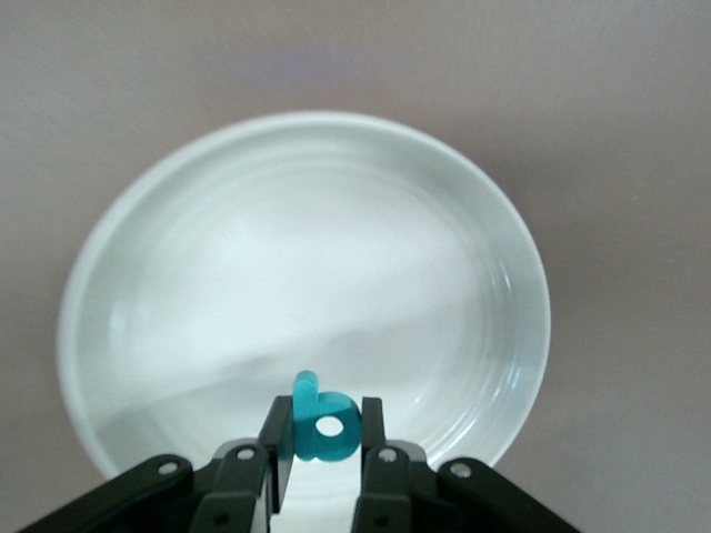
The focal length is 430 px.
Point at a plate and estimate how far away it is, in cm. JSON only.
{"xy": [334, 244], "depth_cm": 18.2}
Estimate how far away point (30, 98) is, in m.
0.155
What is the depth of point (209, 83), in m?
0.163
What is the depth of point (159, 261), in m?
0.169
